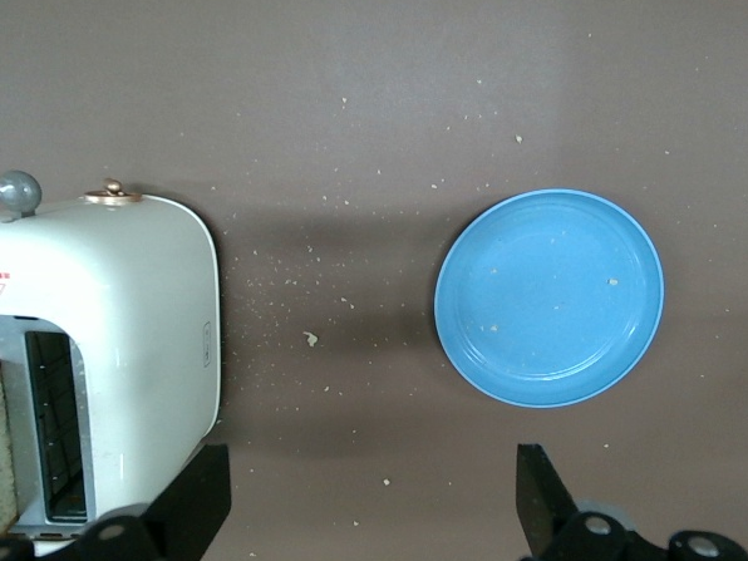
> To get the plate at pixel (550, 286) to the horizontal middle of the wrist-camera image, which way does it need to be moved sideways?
left
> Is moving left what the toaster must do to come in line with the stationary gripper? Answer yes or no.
No
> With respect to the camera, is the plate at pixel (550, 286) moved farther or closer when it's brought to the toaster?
closer
